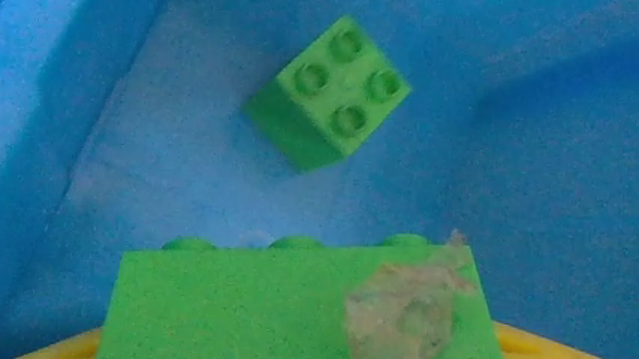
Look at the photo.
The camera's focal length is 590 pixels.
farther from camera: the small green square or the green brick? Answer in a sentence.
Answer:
Comparing the small green square with the green brick, the object at greater depth is the small green square.
